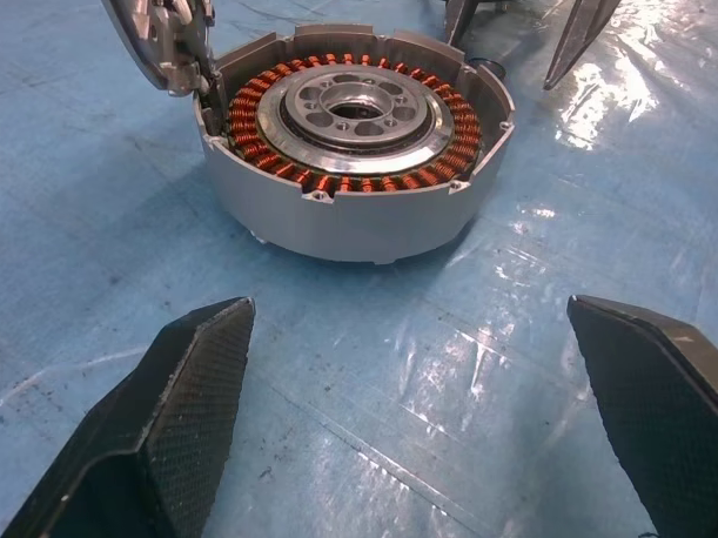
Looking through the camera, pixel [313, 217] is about 116 mm away.
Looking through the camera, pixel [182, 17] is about 117 mm away.
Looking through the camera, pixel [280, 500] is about 99 mm away.
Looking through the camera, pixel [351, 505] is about 99 mm away.
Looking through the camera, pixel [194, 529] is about 70 mm away.
